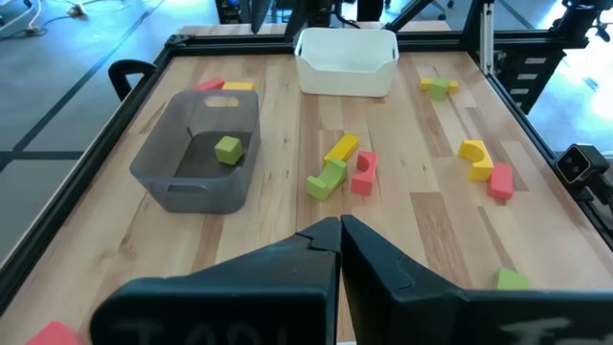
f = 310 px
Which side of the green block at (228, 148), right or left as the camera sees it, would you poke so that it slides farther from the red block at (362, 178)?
Right

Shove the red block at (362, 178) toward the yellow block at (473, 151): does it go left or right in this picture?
Right

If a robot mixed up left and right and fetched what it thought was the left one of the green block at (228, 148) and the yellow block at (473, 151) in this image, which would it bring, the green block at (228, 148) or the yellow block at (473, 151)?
The yellow block

